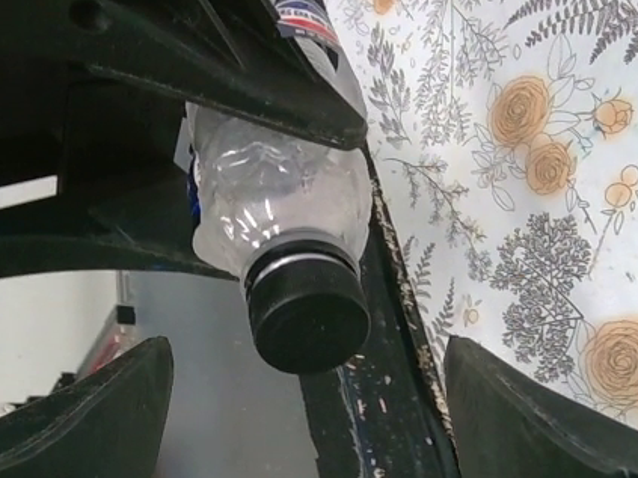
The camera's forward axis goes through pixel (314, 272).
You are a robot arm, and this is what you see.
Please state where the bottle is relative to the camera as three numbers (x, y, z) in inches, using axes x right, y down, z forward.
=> (-0.3, -0.7, 6.3)
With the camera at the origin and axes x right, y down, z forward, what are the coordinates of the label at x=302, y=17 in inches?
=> (-0.2, -3.2, 7.5)
